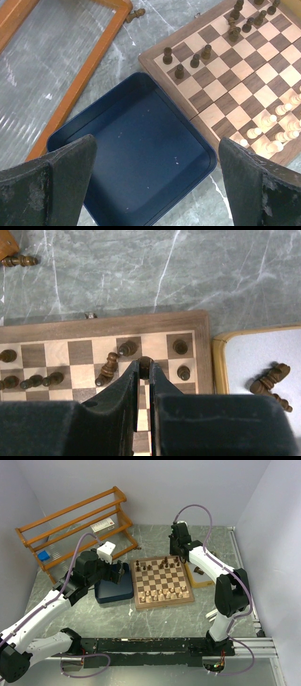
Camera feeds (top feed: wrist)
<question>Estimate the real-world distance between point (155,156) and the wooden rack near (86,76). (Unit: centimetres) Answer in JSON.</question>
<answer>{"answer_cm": 17.9}</answer>
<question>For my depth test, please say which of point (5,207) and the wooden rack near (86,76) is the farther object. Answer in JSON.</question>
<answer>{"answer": "wooden rack near (86,76)"}</answer>
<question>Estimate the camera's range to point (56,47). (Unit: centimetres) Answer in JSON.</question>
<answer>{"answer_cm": 41.5}</answer>
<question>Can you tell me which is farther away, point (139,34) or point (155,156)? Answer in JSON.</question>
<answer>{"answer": "point (139,34)"}</answer>
